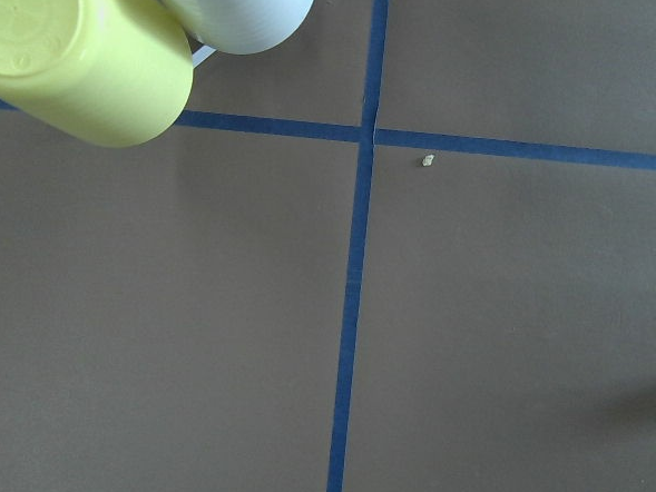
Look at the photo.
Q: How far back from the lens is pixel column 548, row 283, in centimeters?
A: ~33.0 centimeters
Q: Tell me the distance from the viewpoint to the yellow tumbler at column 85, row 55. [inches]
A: ~6.7 inches
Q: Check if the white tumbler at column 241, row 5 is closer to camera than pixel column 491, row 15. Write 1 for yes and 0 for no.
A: 1
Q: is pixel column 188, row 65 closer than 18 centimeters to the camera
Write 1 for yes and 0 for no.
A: 0
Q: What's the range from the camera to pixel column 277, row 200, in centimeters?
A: ~32.8 centimeters
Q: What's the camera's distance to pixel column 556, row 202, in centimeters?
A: ~32.6 centimeters
